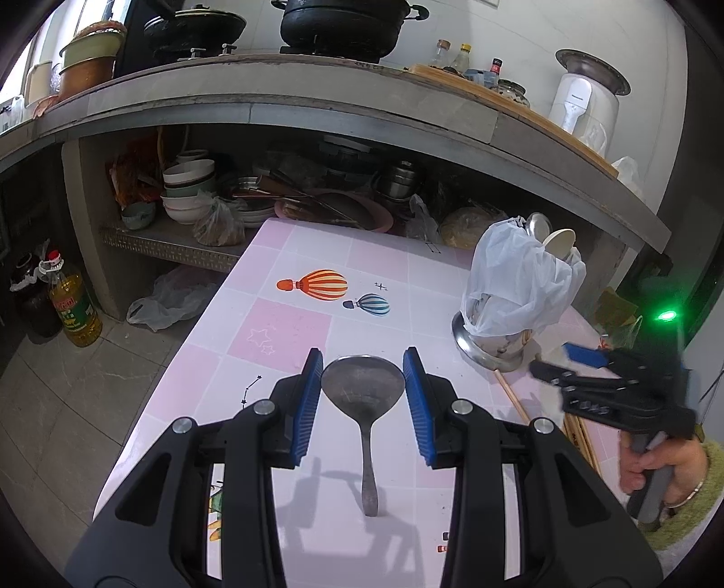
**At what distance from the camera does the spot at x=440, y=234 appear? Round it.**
roughly 65 centimeters

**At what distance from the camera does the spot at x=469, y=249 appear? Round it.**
roughly 57 centimeters

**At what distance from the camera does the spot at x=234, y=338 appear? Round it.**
roughly 28 centimeters

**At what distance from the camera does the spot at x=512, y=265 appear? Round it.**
roughly 26 centimeters

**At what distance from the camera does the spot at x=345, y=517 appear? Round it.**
roughly 16 centimeters

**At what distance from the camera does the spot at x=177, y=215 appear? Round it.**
roughly 59 centimeters

